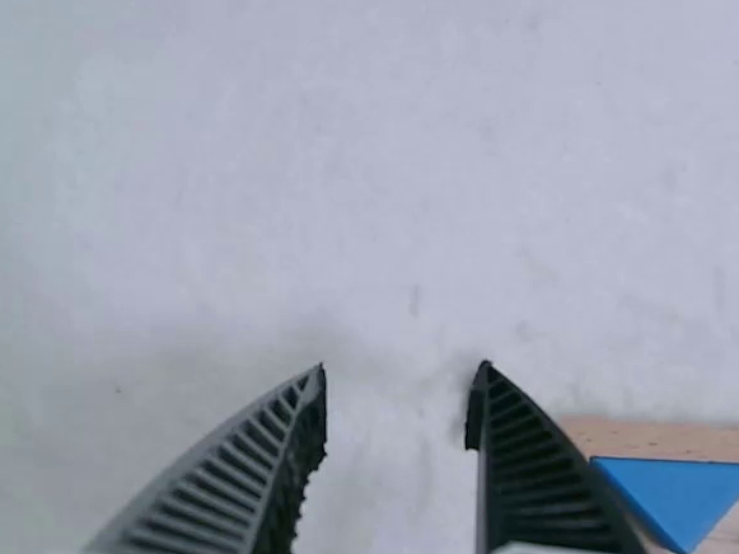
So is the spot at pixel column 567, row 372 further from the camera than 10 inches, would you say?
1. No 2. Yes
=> 1
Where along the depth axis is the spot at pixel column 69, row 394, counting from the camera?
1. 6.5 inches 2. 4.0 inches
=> 1
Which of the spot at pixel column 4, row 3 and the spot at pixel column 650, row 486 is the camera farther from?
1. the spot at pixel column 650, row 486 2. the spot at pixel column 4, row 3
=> 2
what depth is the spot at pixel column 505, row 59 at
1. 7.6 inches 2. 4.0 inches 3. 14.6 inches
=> 1
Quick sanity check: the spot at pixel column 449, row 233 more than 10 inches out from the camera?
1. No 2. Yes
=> 1
